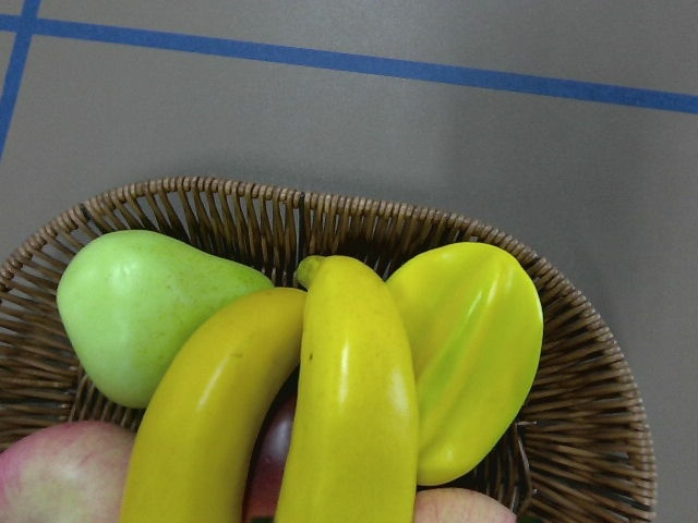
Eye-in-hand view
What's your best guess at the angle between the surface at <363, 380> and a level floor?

24 degrees.

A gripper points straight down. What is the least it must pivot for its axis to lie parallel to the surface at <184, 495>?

76 degrees.

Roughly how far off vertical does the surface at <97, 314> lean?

80 degrees.

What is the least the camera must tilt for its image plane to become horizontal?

7 degrees.

